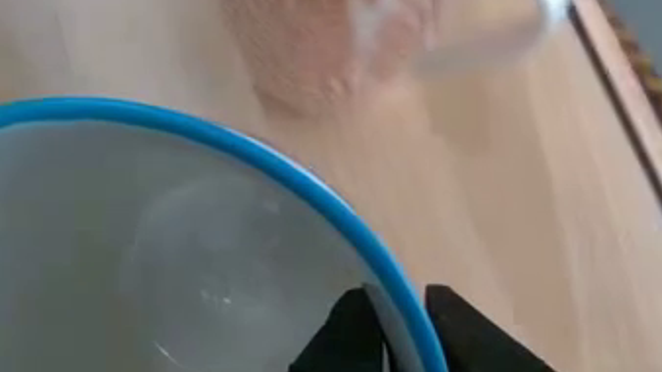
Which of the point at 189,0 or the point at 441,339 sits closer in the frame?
the point at 441,339

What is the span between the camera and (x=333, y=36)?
167 millimetres

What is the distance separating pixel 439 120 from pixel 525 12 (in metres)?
0.061

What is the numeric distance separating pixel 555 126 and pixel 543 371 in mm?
186

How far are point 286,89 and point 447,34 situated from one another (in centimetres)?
7.3

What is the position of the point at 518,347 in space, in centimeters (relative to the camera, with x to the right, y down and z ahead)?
(2.4, 2.1, 8.1)

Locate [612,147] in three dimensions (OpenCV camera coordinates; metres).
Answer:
(0.108, -0.015, 0.243)

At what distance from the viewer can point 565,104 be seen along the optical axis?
248 mm

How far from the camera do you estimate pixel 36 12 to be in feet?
0.991

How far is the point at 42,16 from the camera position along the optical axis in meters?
0.301

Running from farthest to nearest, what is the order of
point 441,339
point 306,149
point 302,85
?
point 306,149, point 302,85, point 441,339

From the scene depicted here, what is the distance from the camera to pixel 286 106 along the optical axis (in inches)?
9.56

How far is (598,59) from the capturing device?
0.256 meters

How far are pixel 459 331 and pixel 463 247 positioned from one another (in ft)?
0.479

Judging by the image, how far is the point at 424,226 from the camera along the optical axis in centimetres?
23.1

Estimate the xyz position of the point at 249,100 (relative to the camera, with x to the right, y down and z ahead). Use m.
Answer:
(-0.031, -0.032, 0.245)

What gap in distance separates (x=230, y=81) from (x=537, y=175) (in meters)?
0.122

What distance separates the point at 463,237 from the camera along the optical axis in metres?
0.230

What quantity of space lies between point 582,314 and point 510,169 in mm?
58

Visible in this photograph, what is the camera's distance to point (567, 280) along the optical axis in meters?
0.227

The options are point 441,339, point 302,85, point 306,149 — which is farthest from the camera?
point 306,149

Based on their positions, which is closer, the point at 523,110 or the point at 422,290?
the point at 422,290

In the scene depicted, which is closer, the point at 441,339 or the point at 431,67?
the point at 441,339
